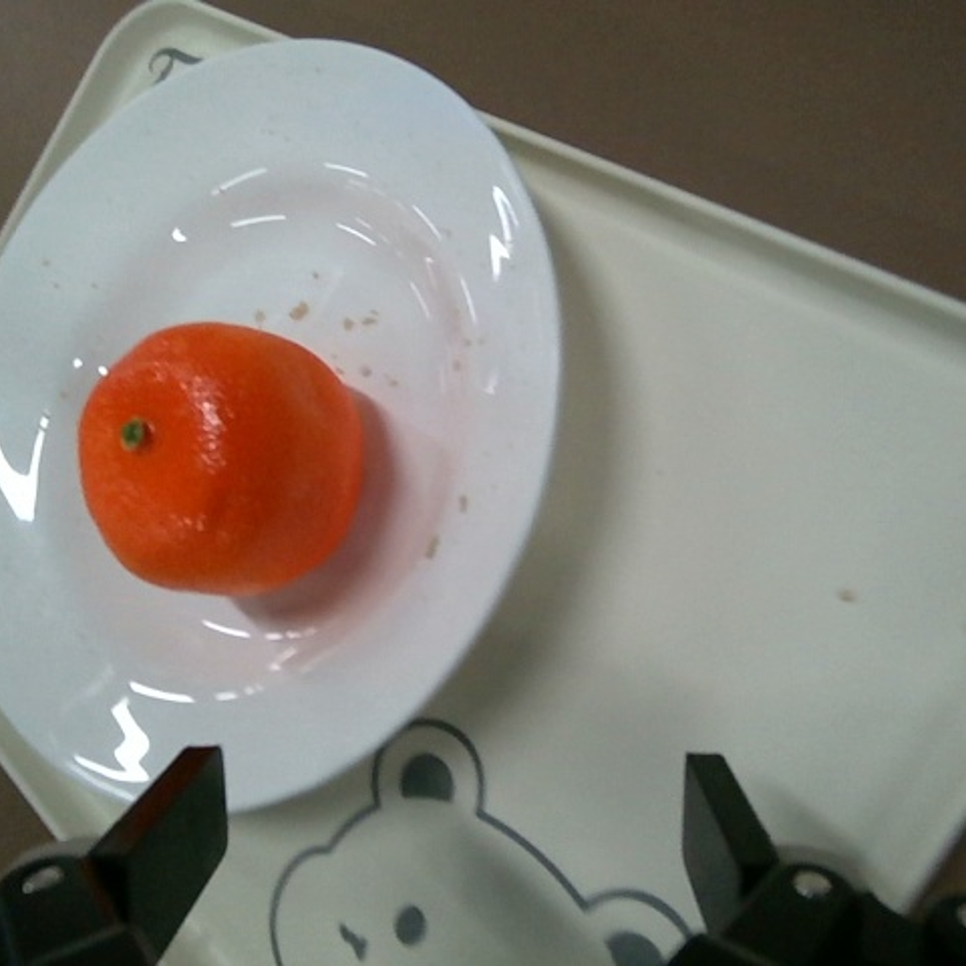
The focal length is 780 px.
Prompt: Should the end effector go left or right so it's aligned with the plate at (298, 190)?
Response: Left

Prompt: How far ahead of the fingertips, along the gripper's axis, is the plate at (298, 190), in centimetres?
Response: 10 cm

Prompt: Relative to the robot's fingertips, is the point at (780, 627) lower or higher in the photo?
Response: Higher

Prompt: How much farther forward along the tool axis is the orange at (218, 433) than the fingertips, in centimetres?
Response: 3 cm

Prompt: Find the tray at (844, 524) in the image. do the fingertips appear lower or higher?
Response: Lower

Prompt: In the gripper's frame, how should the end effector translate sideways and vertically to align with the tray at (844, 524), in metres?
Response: Right: 0.09 m and up: 0.05 m

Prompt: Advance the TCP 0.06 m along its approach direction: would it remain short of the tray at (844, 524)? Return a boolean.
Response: False

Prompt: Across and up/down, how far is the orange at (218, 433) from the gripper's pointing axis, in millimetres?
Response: Left: 59 mm and up: 69 mm

